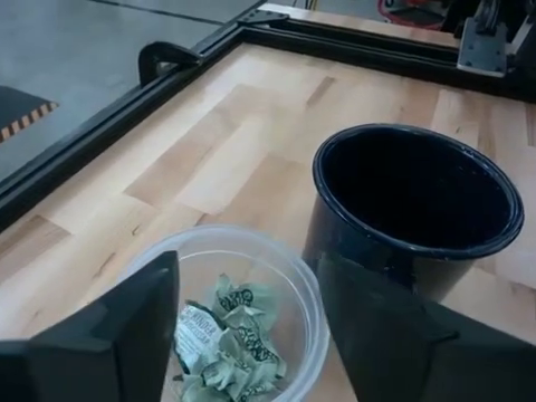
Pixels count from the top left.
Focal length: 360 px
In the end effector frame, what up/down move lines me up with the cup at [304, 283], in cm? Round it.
5cm down
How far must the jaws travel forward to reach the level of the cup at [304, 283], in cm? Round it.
7cm
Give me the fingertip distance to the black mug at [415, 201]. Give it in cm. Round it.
19cm
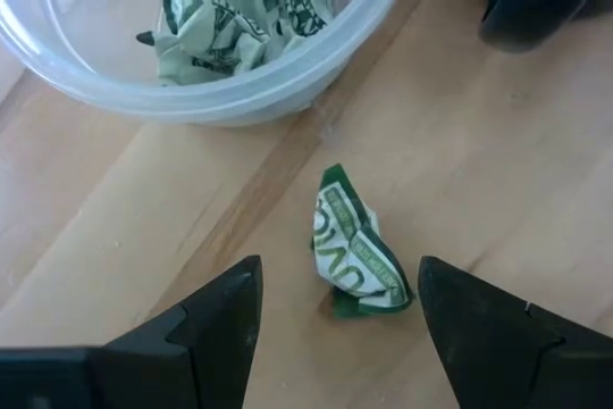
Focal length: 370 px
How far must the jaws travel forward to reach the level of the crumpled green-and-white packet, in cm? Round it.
1cm
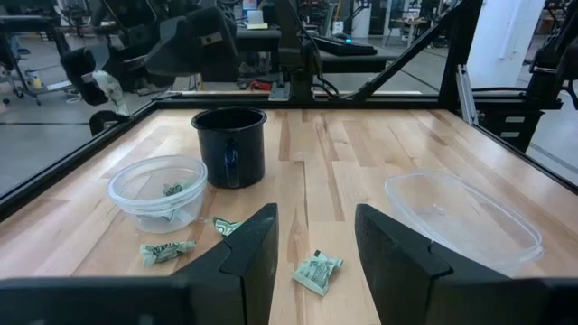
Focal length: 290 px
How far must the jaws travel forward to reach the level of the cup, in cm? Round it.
27cm
